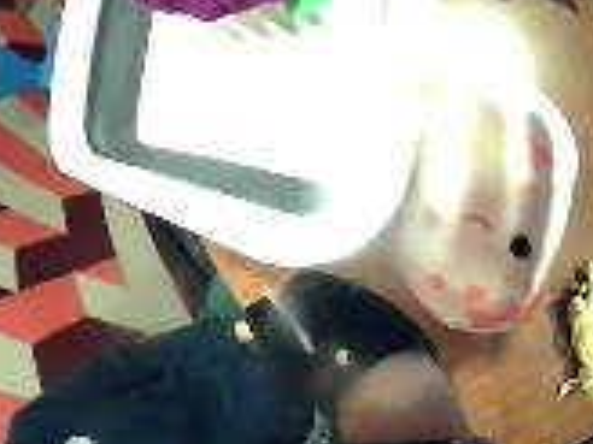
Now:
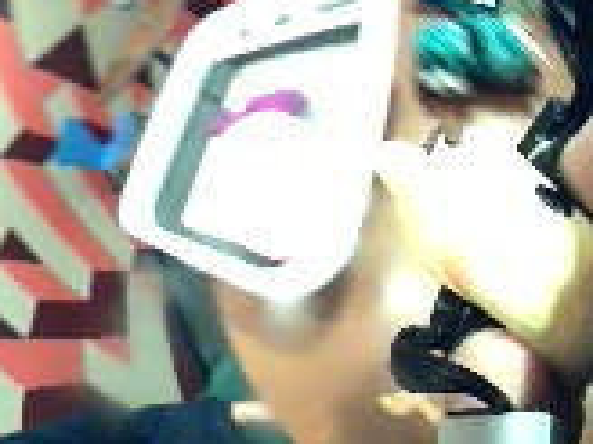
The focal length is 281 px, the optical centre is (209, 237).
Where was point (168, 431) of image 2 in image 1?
[175, 361]
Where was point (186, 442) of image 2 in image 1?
[195, 369]
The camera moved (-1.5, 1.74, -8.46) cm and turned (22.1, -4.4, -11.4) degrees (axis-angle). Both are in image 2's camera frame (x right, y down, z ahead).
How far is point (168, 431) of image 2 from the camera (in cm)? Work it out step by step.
In image 1: (175, 361)
Lens distortion: too large to triangulate
Estimated depth ≈ 47.1 cm
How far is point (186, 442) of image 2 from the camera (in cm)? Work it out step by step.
In image 1: (195, 369)
Lens distortion: too large to triangulate
Estimated depth ≈ 44.8 cm
